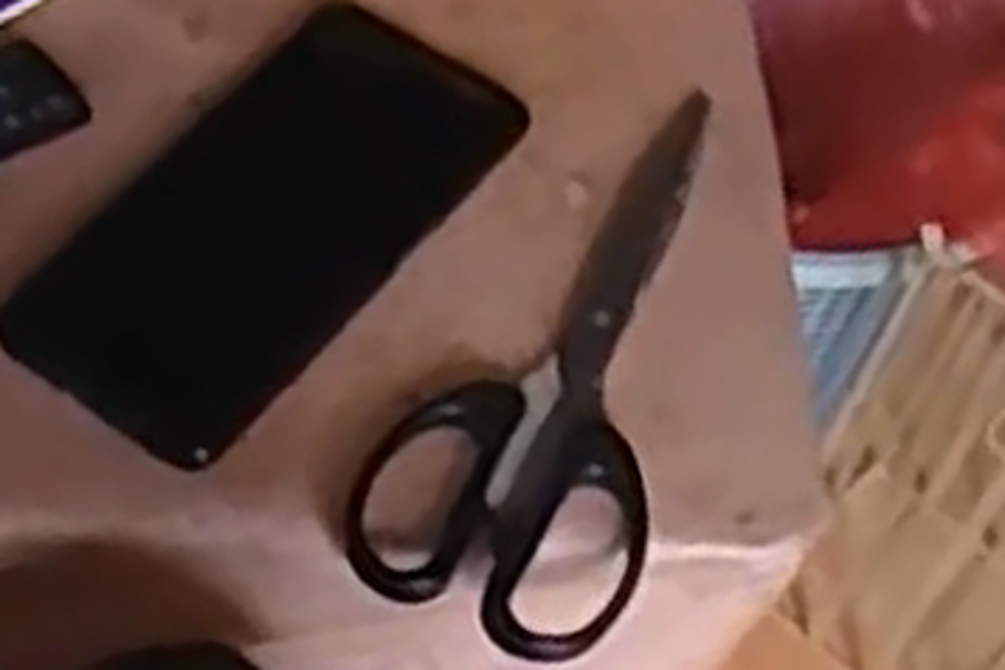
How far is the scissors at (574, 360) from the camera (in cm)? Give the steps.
Edges: (711, 101), (344, 516)
True size across the view ≈ 15.3 cm
Apparent size = √((711 − 344)² + (516 − 101)²) = 554 px
Focal length ≈ 2080 px
Distance from the camera = focal length × true size / apparent size = 2080 × 15.3 / 554 = 57.4 cm
